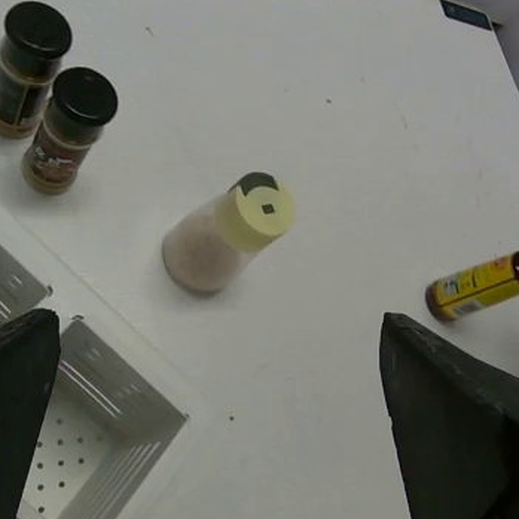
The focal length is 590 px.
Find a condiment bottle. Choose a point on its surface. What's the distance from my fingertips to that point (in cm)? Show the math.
Where the fingertips would meet: at (216, 323), depth ≈ 14.9 cm
Condiment bottle: at (488, 284), depth ≈ 53.7 cm
Forward = object depth - fingertip depth = 53.7 - 14.9 = 38.8 cm
Right of the fingertips ≈ 23.7 cm
Down from the fingertips ≈ 0.9 cm
Distance = sqrt(forward^2 + right^2 + down^2) = sqrt(38.8^2 + 23.7^2 + 0.9^2) = 45.5 cm
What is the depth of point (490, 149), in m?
0.756
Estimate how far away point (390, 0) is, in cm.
76.3
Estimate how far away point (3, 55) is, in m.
0.364
